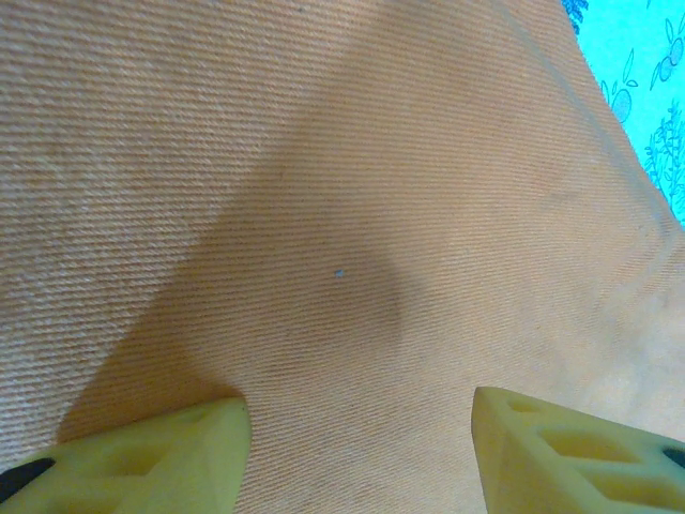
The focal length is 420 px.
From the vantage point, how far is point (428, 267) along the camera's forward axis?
11.4 centimetres

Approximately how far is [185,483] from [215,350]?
27 mm

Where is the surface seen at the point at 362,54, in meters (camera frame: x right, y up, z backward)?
(0.003, 0.042, -0.086)

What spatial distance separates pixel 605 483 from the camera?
0.192ft

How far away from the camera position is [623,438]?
0.219ft

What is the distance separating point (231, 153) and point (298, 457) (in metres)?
0.078

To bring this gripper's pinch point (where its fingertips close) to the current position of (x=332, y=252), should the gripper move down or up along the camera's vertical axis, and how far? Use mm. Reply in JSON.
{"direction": "up", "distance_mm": 36}

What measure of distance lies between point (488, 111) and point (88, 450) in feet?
0.378

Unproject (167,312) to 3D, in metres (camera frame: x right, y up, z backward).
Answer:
(-0.034, -0.010, -0.079)

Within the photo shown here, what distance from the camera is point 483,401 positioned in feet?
0.277

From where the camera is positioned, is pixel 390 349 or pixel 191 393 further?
pixel 390 349

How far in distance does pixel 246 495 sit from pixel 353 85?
9.9cm

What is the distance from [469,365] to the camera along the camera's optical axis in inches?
5.42

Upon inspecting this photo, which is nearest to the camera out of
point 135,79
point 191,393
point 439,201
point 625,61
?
point 135,79

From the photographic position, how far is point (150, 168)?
0.071 m

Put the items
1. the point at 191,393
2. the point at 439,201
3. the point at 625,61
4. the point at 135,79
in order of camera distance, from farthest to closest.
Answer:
the point at 625,61 → the point at 439,201 → the point at 191,393 → the point at 135,79

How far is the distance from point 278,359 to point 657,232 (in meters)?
0.189

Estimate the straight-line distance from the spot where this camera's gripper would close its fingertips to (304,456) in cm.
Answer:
2.7

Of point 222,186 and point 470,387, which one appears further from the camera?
point 470,387

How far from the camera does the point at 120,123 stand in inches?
2.63

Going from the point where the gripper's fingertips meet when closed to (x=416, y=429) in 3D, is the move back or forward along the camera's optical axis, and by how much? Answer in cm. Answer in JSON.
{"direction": "forward", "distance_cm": 3.8}

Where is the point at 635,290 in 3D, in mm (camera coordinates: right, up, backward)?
(136, -16, -195)

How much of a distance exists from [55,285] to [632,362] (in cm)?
25.5

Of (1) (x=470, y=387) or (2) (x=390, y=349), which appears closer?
(2) (x=390, y=349)

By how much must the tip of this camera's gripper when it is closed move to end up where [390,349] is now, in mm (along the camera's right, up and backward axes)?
(10, 9, -22)

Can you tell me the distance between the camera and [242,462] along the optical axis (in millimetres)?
93

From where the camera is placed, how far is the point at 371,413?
119mm
